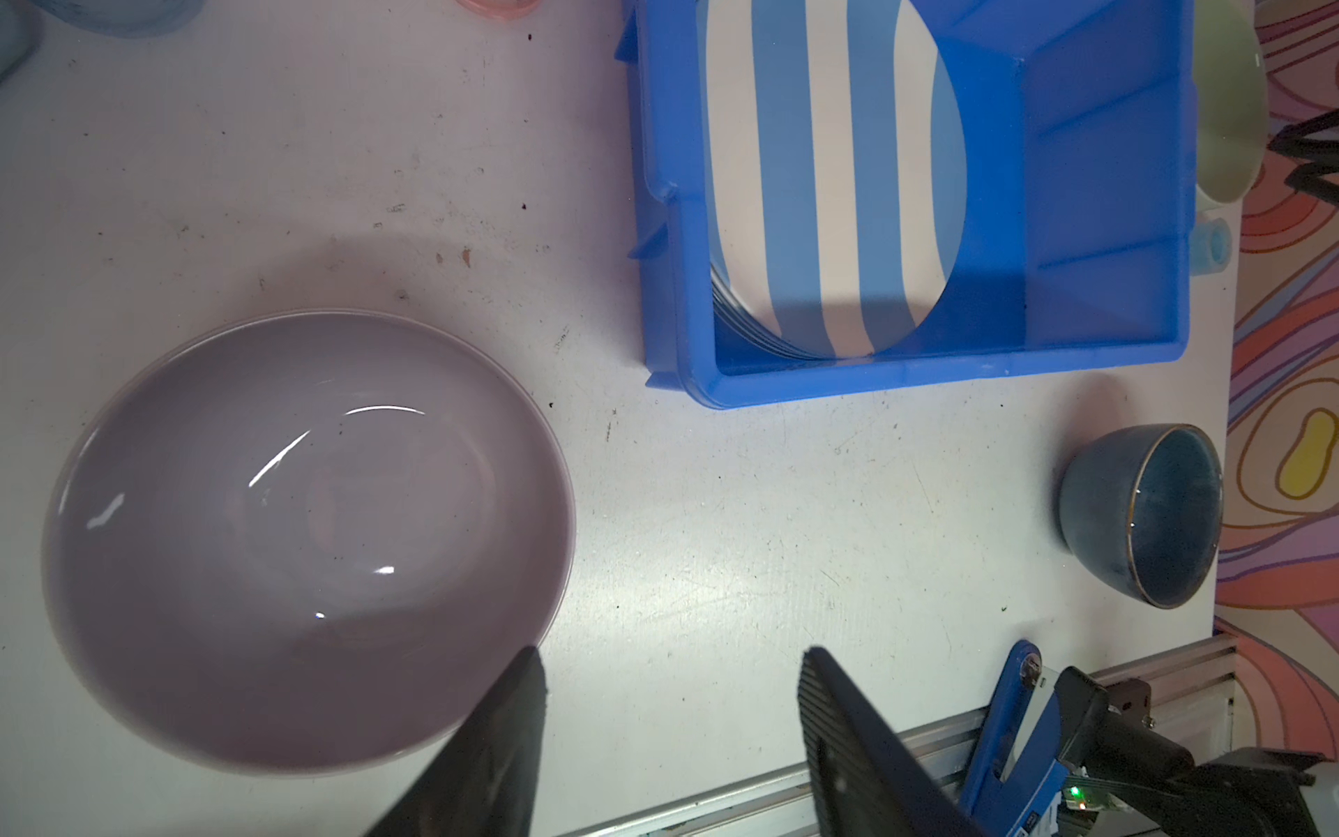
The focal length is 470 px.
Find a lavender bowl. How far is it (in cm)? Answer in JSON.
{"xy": [309, 521], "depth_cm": 21.5}
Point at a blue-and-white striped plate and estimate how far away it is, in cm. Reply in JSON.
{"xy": [830, 102], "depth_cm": 25.5}
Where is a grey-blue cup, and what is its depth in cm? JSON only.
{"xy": [1160, 521], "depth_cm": 42.3}
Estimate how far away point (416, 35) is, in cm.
22.2
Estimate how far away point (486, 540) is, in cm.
24.1
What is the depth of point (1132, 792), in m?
0.372
